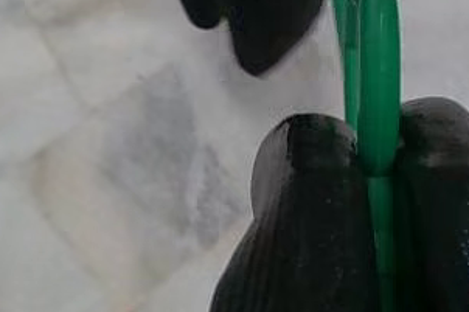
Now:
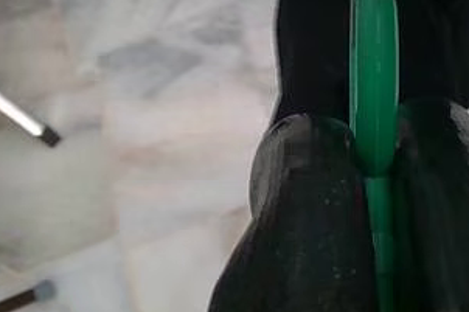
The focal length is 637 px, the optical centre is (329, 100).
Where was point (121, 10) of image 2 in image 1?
out of view
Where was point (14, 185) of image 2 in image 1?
out of view
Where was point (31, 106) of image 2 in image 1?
out of view
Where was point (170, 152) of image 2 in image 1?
out of view
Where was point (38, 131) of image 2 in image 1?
out of view
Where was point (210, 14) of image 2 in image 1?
out of view
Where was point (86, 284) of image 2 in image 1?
out of view
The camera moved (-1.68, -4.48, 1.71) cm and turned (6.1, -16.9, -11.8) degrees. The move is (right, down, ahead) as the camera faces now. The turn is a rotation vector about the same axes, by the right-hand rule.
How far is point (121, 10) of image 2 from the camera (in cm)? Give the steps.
Match in image 1: out of view, so can't triangulate
Depth ≈ 107.1 cm
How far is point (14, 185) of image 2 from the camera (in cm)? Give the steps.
Match in image 1: out of view, so can't triangulate
Depth ≈ 95.8 cm
